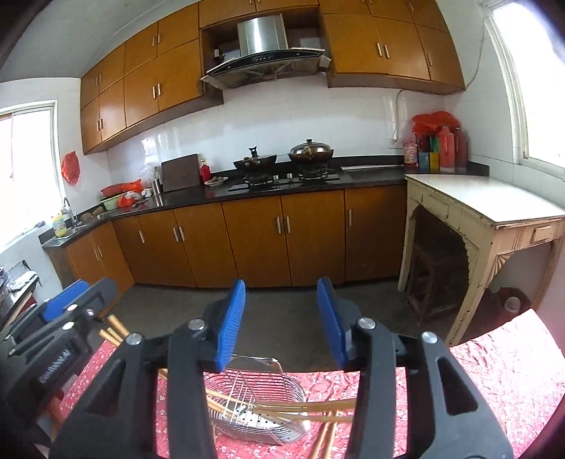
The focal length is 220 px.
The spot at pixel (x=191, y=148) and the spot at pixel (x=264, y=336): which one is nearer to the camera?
the spot at pixel (x=264, y=336)

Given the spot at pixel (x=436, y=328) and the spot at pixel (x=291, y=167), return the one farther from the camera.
the spot at pixel (x=291, y=167)

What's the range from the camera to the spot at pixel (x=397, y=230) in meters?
1.23 meters

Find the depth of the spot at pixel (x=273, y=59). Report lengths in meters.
1.03 meters

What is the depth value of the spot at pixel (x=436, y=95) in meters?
1.27 meters

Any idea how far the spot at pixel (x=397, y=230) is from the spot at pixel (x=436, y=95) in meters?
1.36 meters

